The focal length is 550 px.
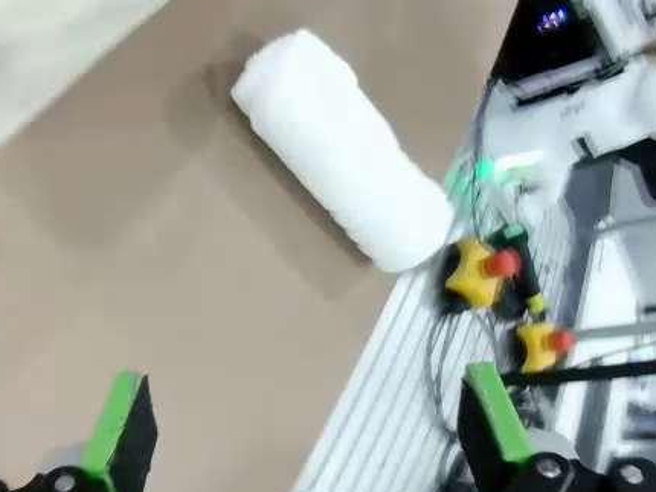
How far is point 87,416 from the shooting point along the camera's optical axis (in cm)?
30.2

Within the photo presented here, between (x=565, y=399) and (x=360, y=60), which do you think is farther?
(x=565, y=399)

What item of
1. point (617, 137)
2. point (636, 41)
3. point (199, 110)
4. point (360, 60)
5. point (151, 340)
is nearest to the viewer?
point (151, 340)

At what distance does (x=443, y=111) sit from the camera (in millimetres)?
613

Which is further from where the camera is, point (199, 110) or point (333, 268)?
point (333, 268)

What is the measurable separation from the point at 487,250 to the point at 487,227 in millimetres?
124

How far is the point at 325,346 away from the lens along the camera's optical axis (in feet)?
1.445

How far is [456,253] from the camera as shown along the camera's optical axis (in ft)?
2.652

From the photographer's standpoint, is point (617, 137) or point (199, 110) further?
point (617, 137)

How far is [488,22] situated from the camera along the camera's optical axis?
74.7 centimetres

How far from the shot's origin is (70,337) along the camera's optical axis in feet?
1.000

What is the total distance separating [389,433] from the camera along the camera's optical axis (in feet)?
2.239

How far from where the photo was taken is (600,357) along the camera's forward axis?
1066mm

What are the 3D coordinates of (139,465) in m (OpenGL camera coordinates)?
(-0.045, -0.054, -0.121)

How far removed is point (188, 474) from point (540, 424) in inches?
29.08

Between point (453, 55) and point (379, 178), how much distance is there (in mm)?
325

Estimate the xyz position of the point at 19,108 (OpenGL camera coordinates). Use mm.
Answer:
(-179, 79, -279)

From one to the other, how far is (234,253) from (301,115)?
111 mm

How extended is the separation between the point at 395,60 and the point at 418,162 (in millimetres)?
114

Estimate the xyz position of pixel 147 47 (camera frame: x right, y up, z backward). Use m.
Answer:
(-0.130, 0.144, -0.369)

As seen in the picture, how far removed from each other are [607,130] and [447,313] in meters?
0.395

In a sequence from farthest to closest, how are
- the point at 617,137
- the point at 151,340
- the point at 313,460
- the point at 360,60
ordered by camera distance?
1. the point at 617,137
2. the point at 313,460
3. the point at 360,60
4. the point at 151,340

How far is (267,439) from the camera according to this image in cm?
38.9
